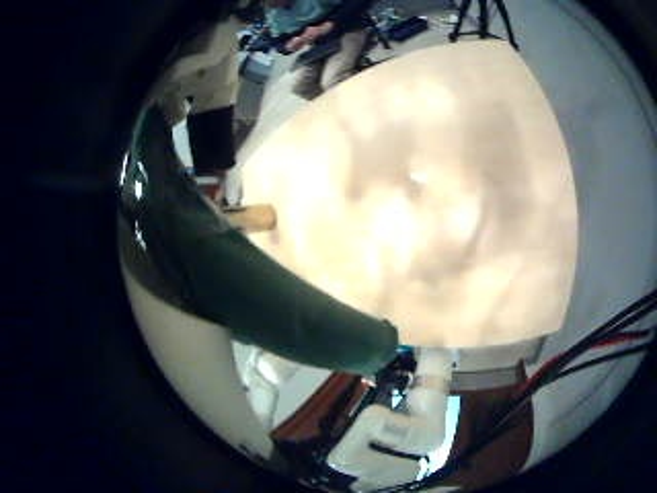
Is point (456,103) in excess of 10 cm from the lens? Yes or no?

yes

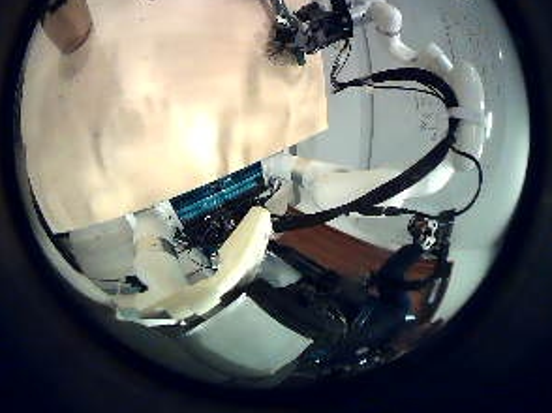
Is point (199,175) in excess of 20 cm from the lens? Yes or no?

yes

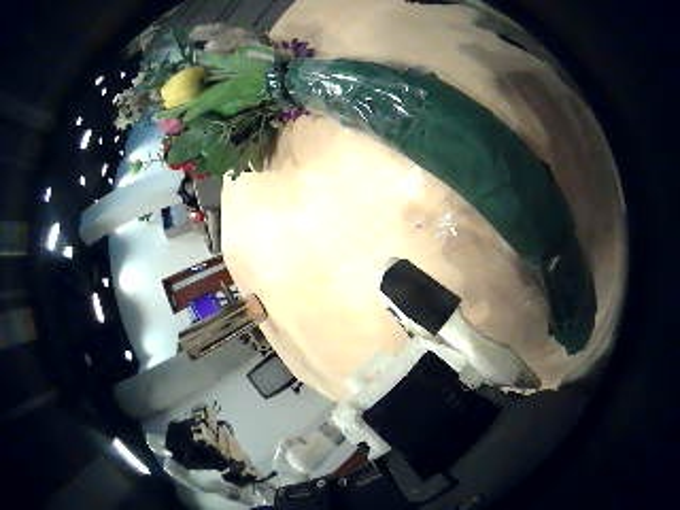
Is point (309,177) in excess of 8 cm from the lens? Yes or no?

yes

